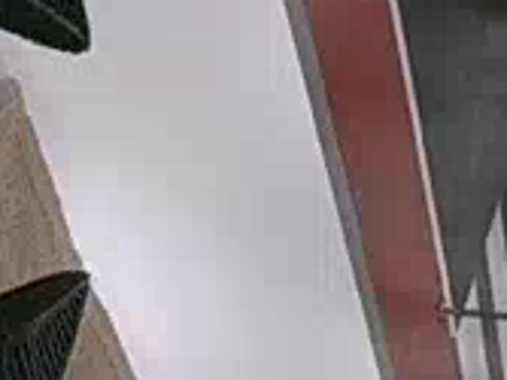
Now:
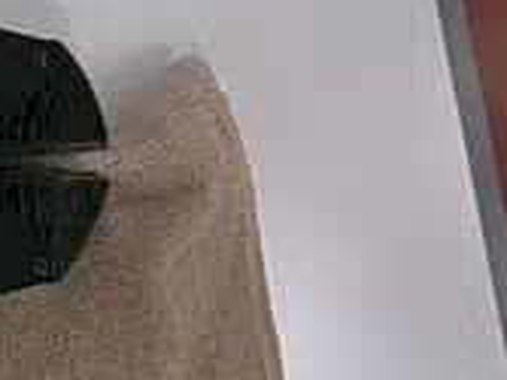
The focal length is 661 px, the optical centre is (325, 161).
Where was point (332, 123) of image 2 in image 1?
[193, 29]
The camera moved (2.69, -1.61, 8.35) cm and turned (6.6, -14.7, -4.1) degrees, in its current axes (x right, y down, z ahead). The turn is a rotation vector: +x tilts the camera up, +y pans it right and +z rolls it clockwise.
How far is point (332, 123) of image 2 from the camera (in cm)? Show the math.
Same point in image 1: (193, 29)
Lens distortion: small
Without the rotation = (193, 29) rotated by (-6.6, 14.7, 4.1) degrees = (372, 106)
Shift in x = 372 - 332 = 40 px
Pixels from centre = 372 - 325 = 47 px
Depth = (focal length * move right - pixels from centre * move ahead) / shift = (661 * 2.69 - 47 * 8.35) / 40 = (1778.09 - 392.45) / 40 = 1385.64 / 40 = 34.6 cm
